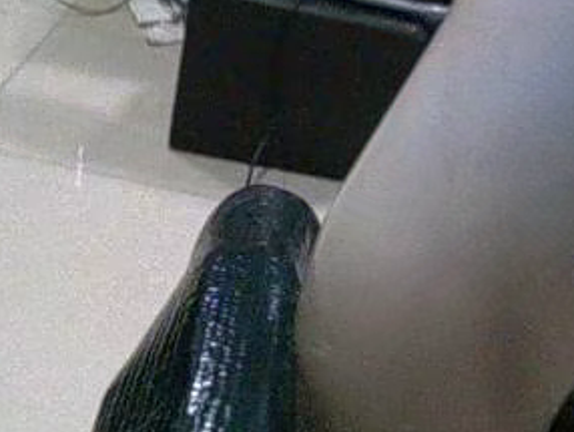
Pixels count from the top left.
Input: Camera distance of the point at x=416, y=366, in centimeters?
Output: 5.9 centimeters
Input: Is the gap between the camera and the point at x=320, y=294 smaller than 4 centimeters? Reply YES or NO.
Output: NO
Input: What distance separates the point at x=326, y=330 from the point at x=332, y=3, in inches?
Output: 45.8 inches
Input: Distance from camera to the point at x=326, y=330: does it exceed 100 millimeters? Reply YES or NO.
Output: NO
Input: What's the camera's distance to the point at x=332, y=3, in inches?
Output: 46.4 inches
